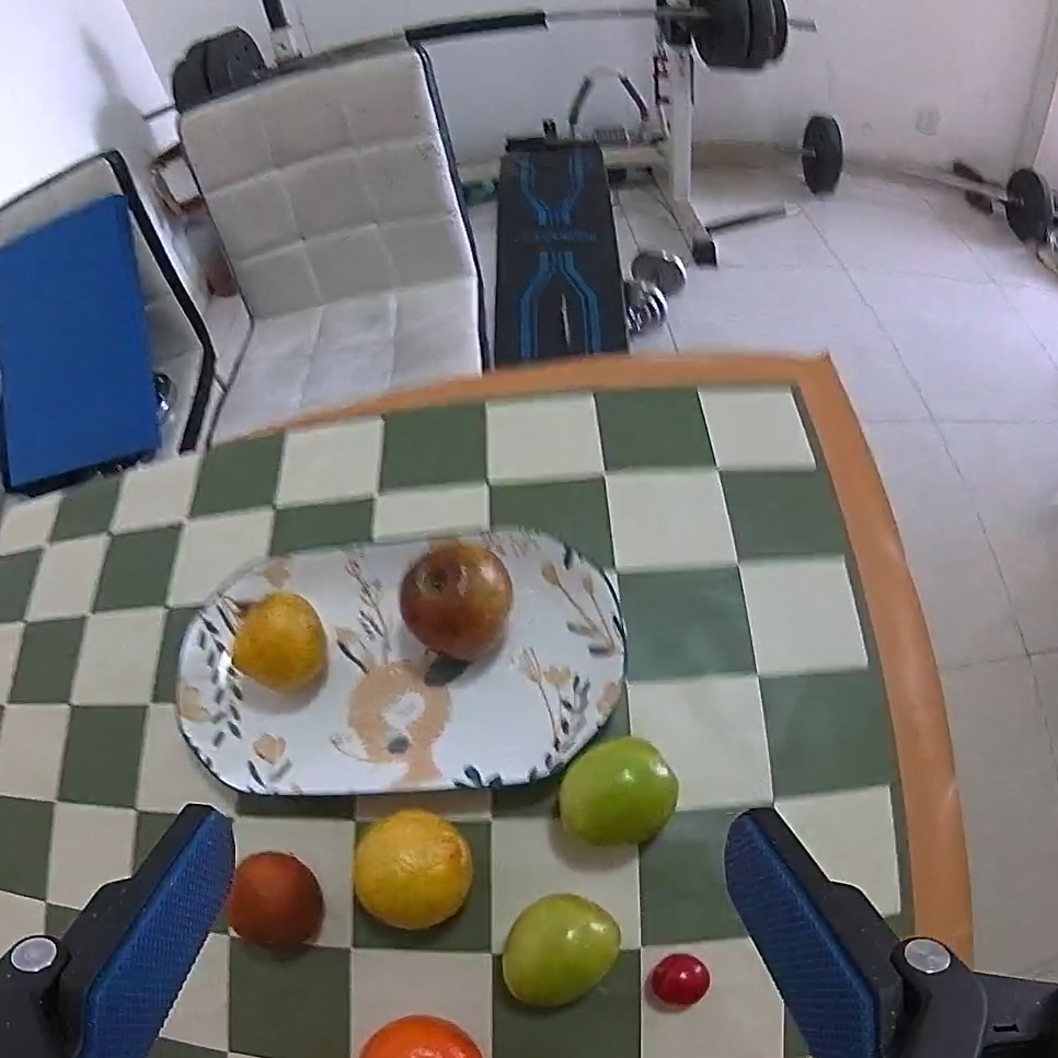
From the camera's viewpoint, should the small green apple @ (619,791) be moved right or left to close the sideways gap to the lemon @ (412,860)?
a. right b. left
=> b
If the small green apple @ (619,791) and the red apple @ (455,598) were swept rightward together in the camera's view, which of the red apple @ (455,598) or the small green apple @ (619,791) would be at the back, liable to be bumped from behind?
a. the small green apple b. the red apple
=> b
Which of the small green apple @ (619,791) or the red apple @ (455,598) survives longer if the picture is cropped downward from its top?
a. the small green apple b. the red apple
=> a
